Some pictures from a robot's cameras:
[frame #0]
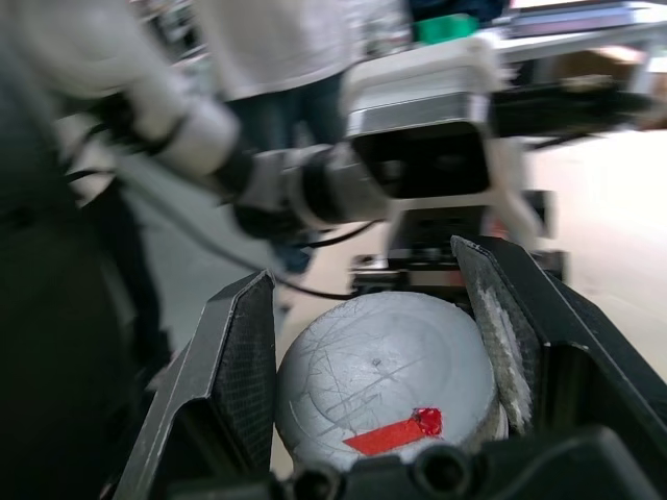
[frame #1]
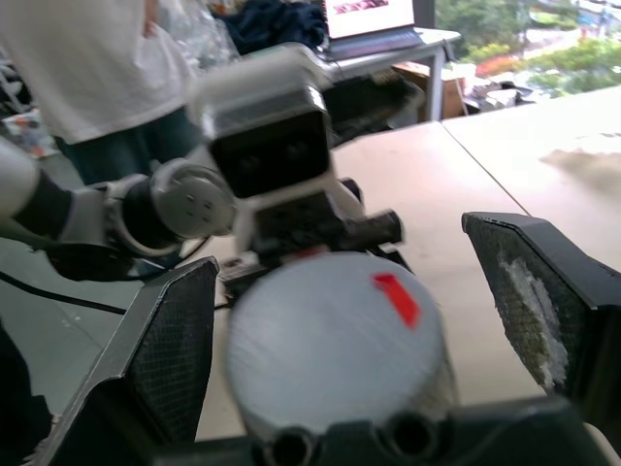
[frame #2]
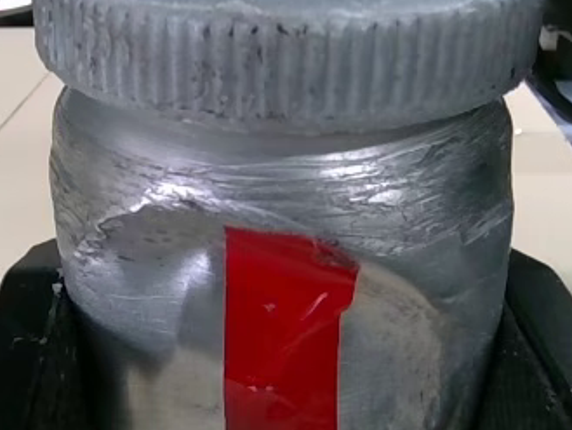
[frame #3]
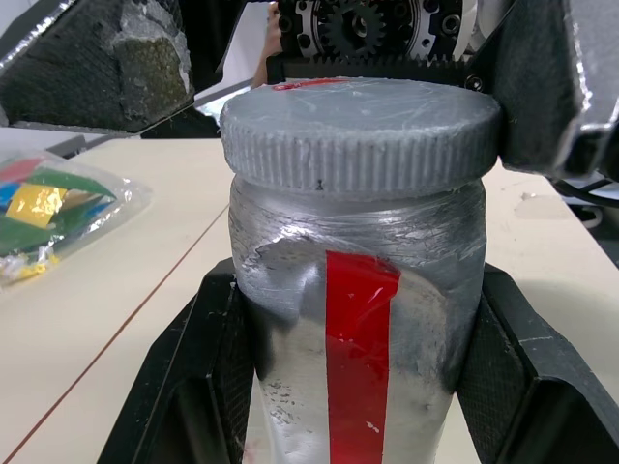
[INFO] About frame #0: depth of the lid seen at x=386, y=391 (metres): 0.082
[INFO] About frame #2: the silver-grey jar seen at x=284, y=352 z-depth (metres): 0.063
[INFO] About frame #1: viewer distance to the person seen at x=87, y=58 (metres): 0.916
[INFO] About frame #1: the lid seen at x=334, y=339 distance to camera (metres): 0.077
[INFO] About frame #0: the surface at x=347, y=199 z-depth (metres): 0.293
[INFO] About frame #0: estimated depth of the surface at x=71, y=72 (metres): 0.228
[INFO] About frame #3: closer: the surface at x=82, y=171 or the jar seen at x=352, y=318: jar seen at x=352, y=318
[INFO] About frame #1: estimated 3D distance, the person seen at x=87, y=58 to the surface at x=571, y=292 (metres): 1.117
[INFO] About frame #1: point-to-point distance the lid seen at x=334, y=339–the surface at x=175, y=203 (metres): 0.211
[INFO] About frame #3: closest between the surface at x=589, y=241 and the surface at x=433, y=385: surface at x=433, y=385
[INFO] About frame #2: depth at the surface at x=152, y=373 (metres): 0.068
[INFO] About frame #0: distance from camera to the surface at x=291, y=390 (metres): 0.086
